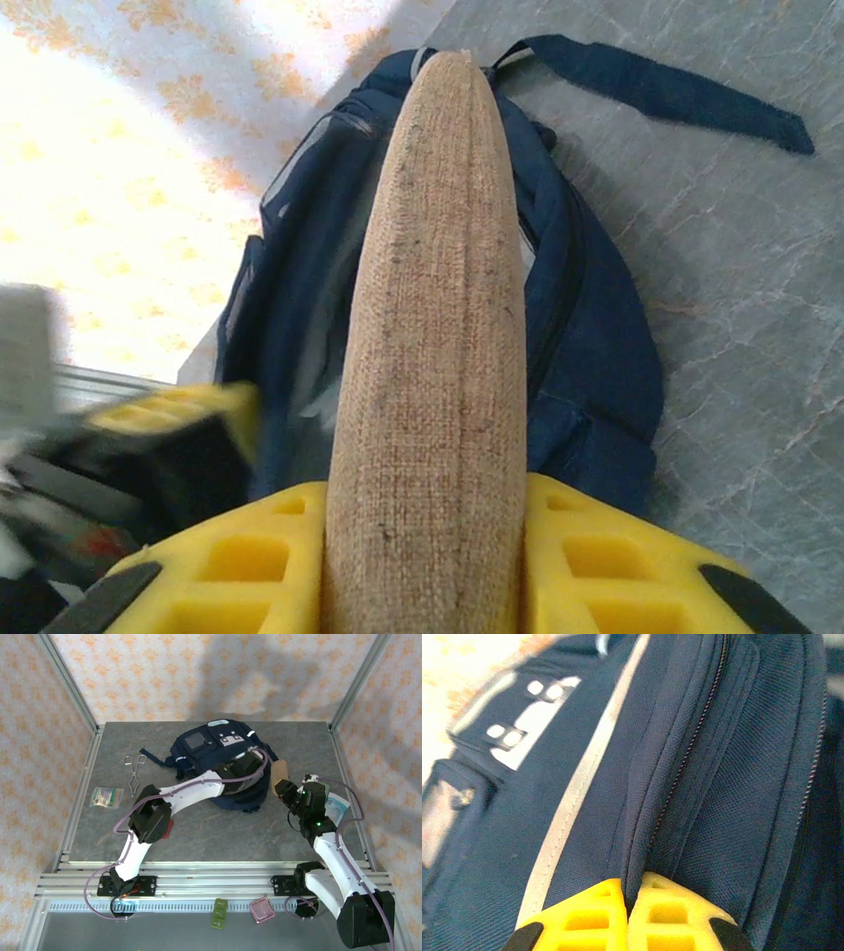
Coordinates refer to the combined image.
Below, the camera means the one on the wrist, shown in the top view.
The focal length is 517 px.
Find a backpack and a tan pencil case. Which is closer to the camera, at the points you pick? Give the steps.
Backpack: at (595, 344), depth ≈ 22.1 cm
Tan pencil case: at (428, 304), depth ≈ 7.7 cm
Comparison: 7.7 < 22.1
Closer: tan pencil case
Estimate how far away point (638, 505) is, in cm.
20.9
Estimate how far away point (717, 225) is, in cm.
23.0
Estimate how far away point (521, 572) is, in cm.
7.1
